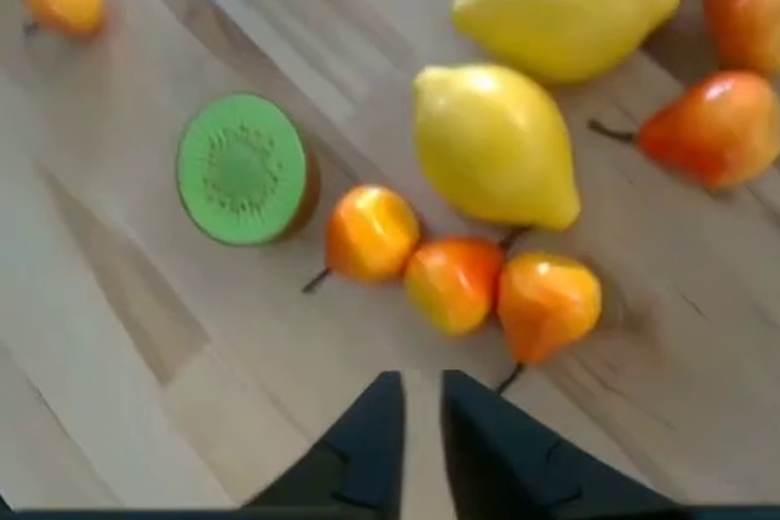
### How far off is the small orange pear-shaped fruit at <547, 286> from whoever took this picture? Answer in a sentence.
The small orange pear-shaped fruit at <547, 286> sits about 160 mm away.

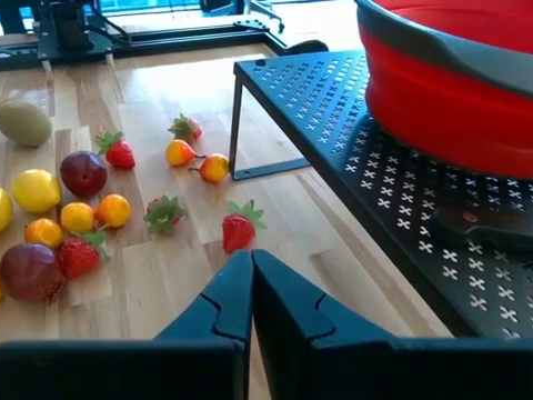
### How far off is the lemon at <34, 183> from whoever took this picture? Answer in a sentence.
The lemon at <34, 183> sits about 350 mm away.

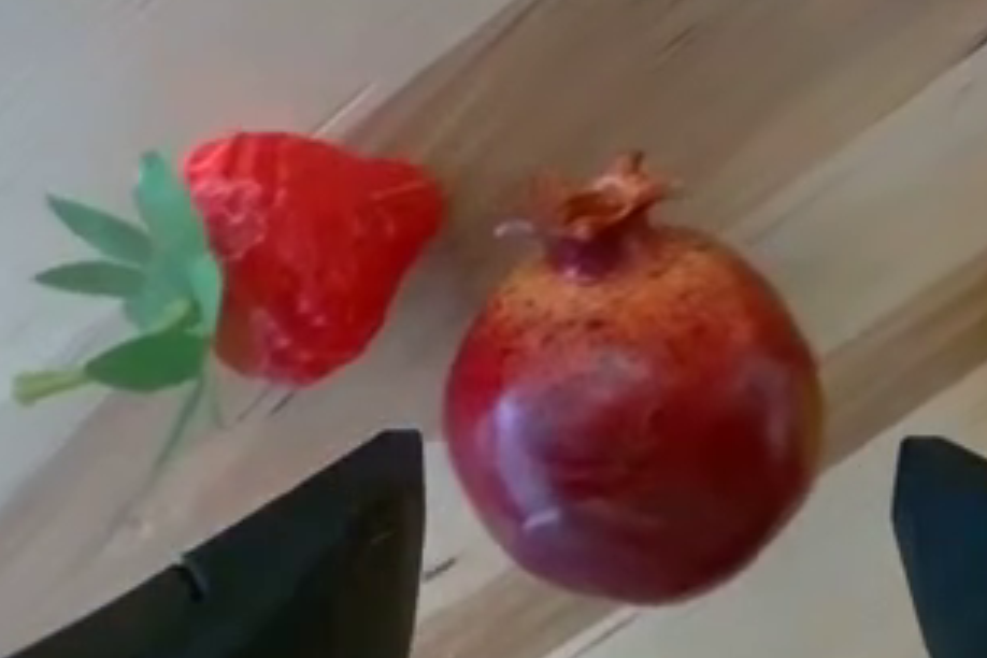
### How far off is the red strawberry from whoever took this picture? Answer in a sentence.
The red strawberry sits about 122 mm away.

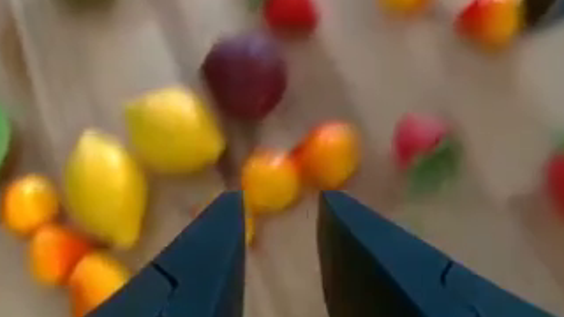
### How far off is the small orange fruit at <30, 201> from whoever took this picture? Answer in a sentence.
The small orange fruit at <30, 201> sits about 303 mm away.

